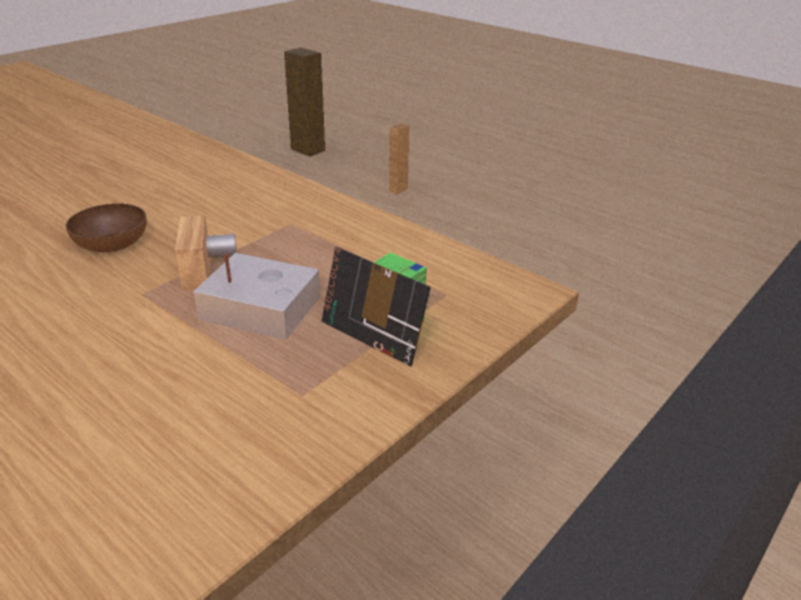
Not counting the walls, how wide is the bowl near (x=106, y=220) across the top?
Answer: 9.1 centimeters.
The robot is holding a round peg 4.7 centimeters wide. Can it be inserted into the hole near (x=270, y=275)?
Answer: No.
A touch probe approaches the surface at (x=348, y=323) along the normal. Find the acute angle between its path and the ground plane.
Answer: 18°.
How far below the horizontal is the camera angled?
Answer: 34°.
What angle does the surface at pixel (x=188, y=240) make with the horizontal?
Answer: 0°.
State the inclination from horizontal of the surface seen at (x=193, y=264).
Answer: 90°.
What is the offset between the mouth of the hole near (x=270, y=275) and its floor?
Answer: 0.8 centimeters.
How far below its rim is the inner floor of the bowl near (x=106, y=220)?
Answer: 3.2 centimeters.
